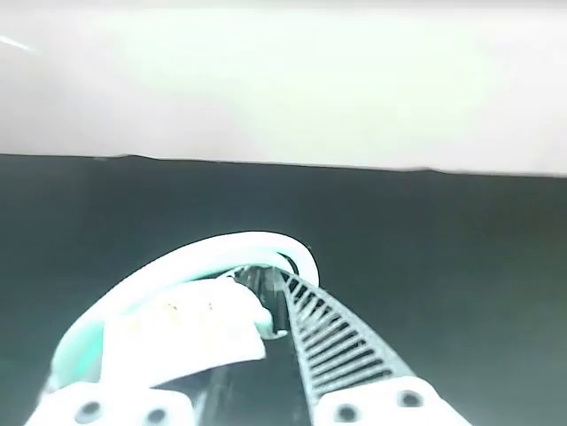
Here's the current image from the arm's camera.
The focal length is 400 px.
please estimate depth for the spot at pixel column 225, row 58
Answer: The spot at pixel column 225, row 58 sits about 17.0 inches away.
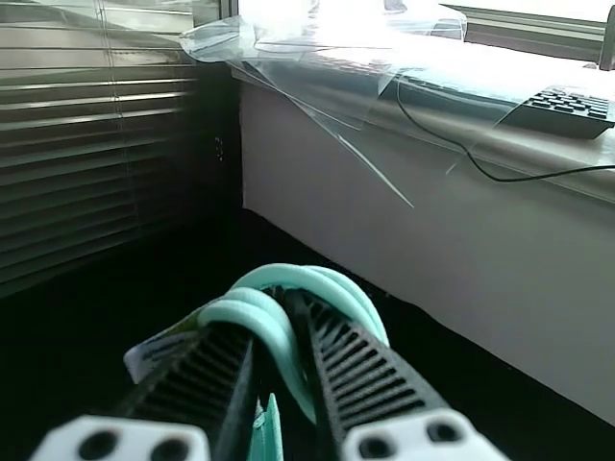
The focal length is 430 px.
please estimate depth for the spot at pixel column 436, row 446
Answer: The spot at pixel column 436, row 446 sits about 2.9 inches away.
